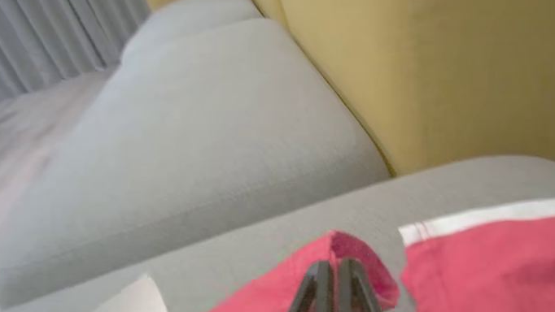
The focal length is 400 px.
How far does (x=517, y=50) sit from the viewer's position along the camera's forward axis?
0.426 metres

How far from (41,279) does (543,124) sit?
64.7cm

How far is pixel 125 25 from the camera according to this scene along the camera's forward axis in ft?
11.281

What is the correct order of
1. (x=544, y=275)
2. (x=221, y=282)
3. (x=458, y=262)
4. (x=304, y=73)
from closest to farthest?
(x=544, y=275), (x=458, y=262), (x=221, y=282), (x=304, y=73)

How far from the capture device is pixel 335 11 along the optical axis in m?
0.655

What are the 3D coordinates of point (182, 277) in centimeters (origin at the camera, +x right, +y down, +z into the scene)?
(-7.9, 10.1, 33.3)

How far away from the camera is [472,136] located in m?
0.468

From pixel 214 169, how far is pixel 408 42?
279 mm

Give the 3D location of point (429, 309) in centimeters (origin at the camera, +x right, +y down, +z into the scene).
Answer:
(8.1, 8.2, 19.7)

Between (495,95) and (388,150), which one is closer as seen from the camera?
(495,95)

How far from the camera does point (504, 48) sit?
0.424 meters

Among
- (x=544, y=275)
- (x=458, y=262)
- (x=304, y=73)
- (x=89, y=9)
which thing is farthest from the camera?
(x=89, y=9)

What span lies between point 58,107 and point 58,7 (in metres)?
0.974

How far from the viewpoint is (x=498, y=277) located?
186 mm

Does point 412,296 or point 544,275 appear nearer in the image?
point 544,275

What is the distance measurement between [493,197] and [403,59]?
0.663ft

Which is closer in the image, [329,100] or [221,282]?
[221,282]

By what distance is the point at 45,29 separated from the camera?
338.2 cm

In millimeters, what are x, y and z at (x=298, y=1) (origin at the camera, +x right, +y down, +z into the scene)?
(54, -361, 1044)

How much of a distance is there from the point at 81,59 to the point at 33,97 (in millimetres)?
473

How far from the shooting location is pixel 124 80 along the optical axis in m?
1.073

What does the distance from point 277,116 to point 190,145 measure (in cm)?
13.5

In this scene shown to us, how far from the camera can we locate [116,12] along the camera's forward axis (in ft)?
11.146
